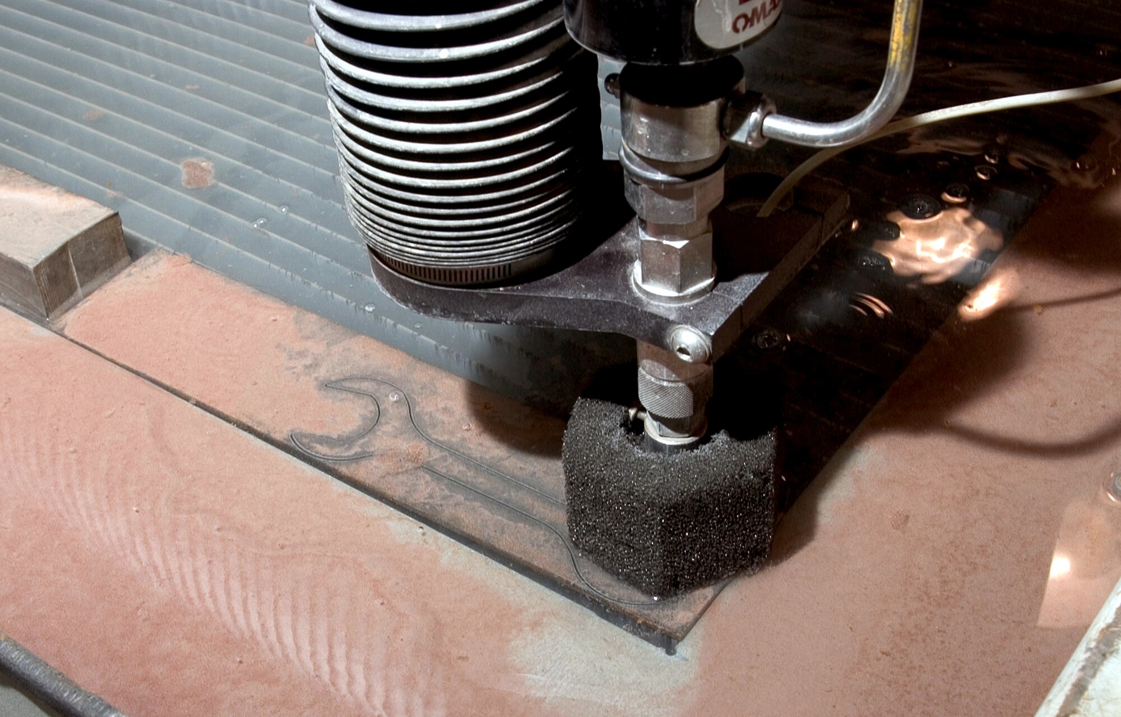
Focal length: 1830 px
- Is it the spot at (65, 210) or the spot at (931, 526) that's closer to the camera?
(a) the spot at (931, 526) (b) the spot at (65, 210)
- a
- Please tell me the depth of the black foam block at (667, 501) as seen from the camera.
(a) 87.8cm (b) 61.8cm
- b
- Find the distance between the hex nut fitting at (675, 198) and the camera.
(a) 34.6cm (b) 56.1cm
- b
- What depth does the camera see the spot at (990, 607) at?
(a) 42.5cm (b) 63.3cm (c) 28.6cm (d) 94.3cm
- b
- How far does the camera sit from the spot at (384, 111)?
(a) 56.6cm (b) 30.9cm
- a
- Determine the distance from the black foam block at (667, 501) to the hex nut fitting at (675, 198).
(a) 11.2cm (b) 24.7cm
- a
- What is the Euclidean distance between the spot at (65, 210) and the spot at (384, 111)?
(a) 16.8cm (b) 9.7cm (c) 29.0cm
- c
